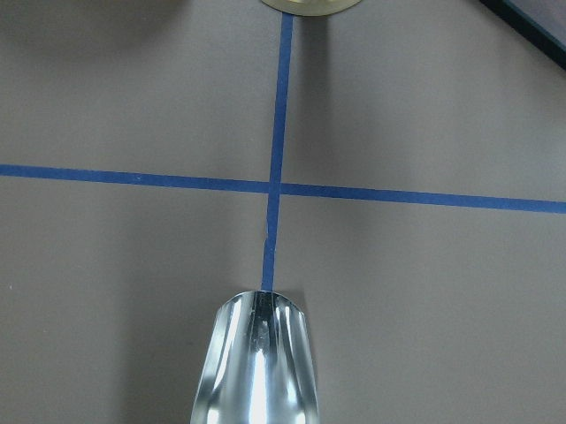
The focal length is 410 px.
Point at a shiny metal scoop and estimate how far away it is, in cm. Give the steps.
Pixel: (258, 373)
Opposite edges: (206, 357), (310, 357)
Span in the image = 310 − 206 = 104 px
Physical span ≈ 8.5 cm
Depth = focal length × physical span ÷ span in the image = 410 × 8.5 ÷ 104 = 33.5 cm
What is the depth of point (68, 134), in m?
0.359
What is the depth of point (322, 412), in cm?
35.0
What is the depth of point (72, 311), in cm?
35.1
